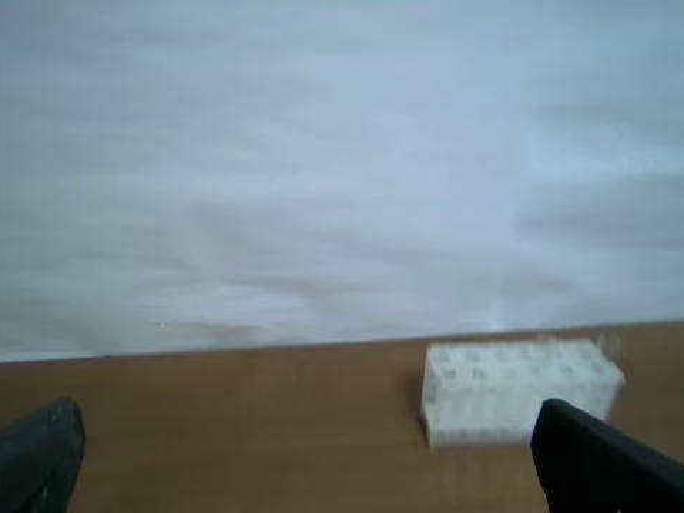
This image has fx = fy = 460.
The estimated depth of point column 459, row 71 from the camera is 19.0 in.
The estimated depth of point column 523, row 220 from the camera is 22.9 in.
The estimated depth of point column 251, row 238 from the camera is 21.8 in.
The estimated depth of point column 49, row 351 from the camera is 23.7 in.
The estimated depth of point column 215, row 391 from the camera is 22.2 in.
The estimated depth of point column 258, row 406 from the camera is 21.3 in.
